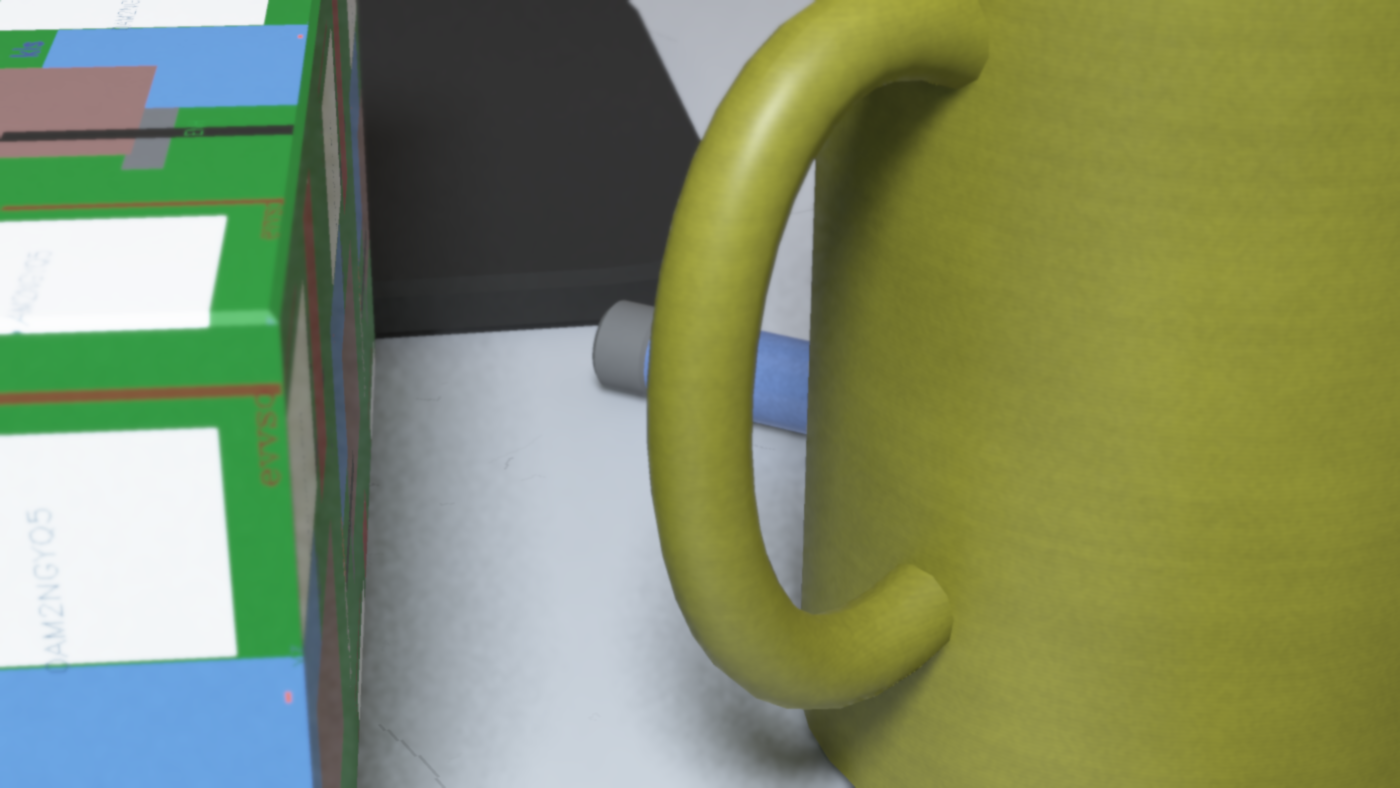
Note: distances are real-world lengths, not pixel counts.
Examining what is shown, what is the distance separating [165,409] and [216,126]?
4.3cm

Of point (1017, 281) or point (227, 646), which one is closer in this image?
point (227, 646)

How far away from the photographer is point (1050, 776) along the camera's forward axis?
0.856 ft

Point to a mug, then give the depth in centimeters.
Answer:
(1055, 390), 24.2 centimeters

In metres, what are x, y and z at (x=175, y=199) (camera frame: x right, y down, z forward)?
(-0.045, -0.017, 0.210)

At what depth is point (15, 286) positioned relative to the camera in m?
0.193

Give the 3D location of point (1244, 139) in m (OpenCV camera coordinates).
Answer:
(0.050, -0.023, 0.226)

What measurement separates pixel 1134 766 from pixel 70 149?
124 millimetres

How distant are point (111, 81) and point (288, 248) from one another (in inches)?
1.79

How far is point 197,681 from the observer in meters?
0.202

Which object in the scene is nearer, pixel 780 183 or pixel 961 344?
pixel 780 183

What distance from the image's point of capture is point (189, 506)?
19.5 cm

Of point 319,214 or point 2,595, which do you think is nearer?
point 2,595

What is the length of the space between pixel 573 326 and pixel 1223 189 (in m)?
0.183

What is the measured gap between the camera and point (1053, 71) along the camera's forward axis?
0.229 meters

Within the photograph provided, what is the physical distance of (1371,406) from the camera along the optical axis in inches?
9.45

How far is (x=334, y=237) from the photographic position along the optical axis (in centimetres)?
27.6

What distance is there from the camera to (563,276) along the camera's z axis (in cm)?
39.4
